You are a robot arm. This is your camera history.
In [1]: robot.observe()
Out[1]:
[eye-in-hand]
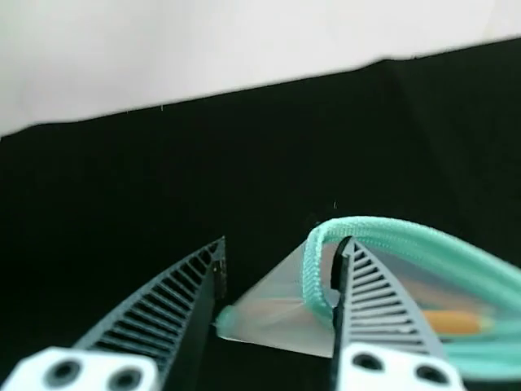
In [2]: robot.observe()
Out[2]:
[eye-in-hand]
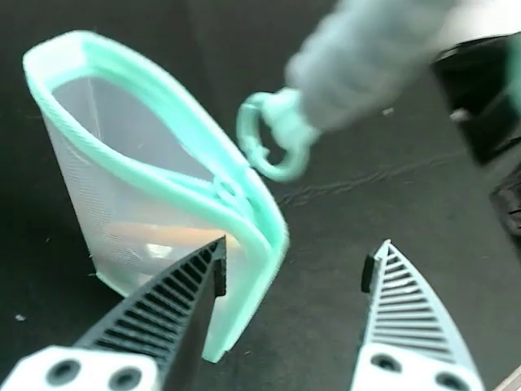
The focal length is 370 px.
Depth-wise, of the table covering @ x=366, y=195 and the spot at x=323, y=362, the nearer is the spot at x=323, y=362.
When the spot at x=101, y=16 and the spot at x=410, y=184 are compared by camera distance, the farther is the spot at x=410, y=184.
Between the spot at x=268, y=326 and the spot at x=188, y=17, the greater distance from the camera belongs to the spot at x=188, y=17.
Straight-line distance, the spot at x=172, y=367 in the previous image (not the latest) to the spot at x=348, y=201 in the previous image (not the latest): 0.28 meters.
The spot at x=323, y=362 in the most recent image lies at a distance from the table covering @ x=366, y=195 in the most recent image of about 0.19 meters.
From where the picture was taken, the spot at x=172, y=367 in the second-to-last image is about 0.08 meters away.
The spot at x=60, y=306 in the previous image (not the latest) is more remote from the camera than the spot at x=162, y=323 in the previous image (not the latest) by 0.23 meters.
